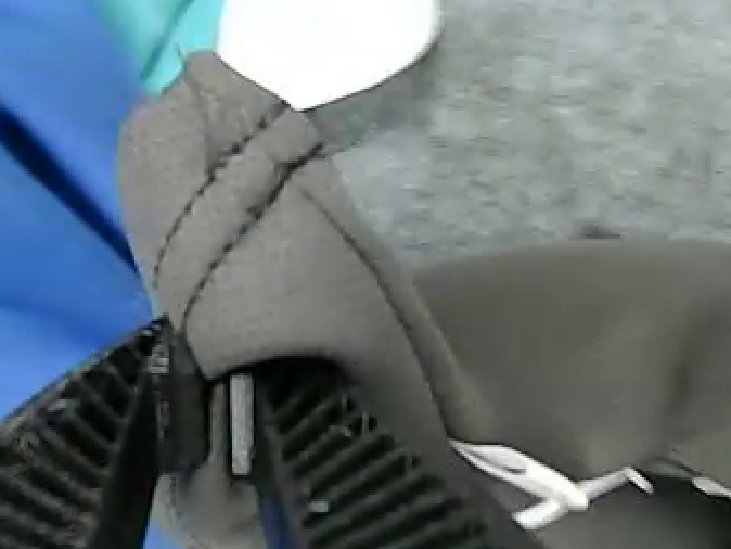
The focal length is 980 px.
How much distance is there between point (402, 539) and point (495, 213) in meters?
0.128

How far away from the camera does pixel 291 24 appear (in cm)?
18.2

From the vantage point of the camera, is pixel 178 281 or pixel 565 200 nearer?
pixel 178 281

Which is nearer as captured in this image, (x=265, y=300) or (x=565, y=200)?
(x=265, y=300)

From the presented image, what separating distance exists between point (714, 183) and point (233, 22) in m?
0.107

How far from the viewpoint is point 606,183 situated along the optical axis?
215 millimetres

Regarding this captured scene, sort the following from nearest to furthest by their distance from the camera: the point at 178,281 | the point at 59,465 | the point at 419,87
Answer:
the point at 59,465, the point at 178,281, the point at 419,87

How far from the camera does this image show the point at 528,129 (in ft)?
0.696

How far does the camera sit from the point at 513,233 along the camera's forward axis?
0.703 feet

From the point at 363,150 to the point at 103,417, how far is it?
114 mm

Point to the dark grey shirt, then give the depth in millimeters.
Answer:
(252,213), 120 millimeters

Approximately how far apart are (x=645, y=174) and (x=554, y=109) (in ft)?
0.077

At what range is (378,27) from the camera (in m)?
0.186

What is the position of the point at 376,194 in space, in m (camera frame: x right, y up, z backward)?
(0.002, 0.017, -0.211)

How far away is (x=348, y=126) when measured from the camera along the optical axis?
0.208 metres

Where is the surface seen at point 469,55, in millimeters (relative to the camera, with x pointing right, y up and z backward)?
(22, 46, -209)

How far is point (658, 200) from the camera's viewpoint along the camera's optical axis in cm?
21.7

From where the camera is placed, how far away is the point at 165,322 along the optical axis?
0.122 metres
